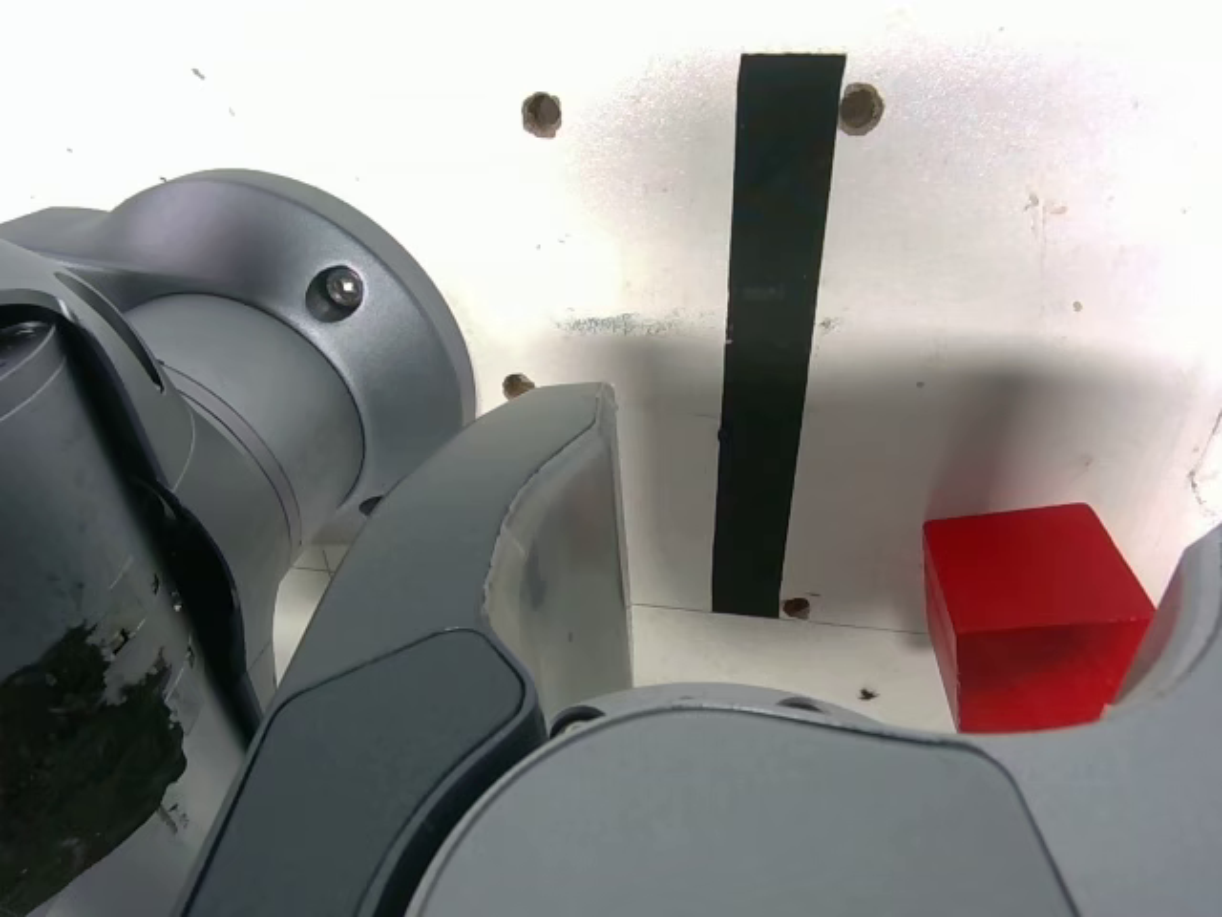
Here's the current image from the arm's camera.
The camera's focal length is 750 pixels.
**Question:** Which side of the image should the red cube located at 1033,614 move toward to become horizontally centred?
1. left
2. right
**Answer:** 1.

**Question:** right or left: where does the red cube located at 1033,614 have to go to get to the straight black strip?
1. left
2. right
**Answer:** 1.

**Question:** Which vertical direction in the frame gets the red cube located at 1033,614 over to the straight black strip?
1. down
2. up
**Answer:** 2.

**Question:** If the gripper fingers can only open to 4 cm, is the straight black strip too wide to fit between them?
1. No
2. Yes
**Answer:** 1.

